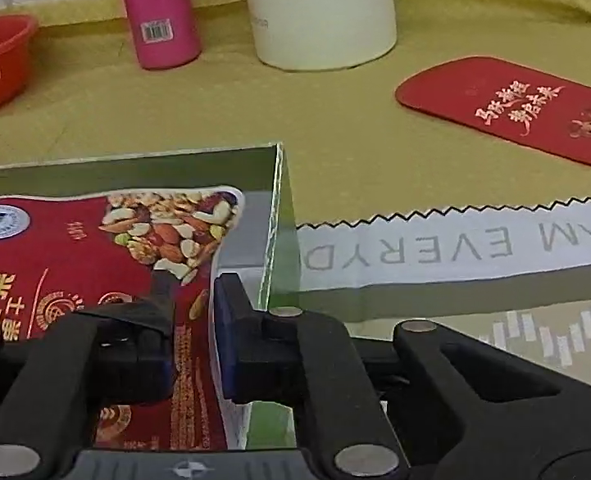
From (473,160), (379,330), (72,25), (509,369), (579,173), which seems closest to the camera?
(509,369)

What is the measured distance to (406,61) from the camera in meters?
0.499

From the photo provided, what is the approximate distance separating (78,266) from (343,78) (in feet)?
1.213

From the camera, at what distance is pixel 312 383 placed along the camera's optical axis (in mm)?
78

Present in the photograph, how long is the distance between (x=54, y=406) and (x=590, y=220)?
298mm

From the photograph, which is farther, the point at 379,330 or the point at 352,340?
the point at 379,330

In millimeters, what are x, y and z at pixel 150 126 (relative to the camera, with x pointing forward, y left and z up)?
(468, 114, 89)

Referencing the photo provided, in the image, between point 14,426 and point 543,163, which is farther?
point 543,163

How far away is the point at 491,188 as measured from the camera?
33.9 centimetres

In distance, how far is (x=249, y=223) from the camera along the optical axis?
0.292 meters

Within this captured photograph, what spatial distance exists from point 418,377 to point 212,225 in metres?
0.100

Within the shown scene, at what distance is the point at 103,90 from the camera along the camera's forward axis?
540 mm

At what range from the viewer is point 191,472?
59mm

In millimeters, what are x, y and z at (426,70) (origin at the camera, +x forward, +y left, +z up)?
(480, -110, 135)

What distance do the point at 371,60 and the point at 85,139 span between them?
0.251 metres

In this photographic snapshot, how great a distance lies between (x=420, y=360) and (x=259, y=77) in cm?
46.2

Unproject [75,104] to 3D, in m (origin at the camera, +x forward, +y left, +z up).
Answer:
(0.517, 0.198, 0.120)

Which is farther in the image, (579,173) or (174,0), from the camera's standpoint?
(174,0)

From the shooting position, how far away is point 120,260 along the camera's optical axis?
0.554 ft

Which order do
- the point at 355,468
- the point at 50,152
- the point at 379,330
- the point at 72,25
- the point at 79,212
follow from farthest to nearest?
the point at 72,25 > the point at 50,152 > the point at 379,330 > the point at 79,212 > the point at 355,468

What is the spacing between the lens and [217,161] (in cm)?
27.3

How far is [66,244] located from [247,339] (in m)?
0.092

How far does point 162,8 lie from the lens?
53.1 centimetres
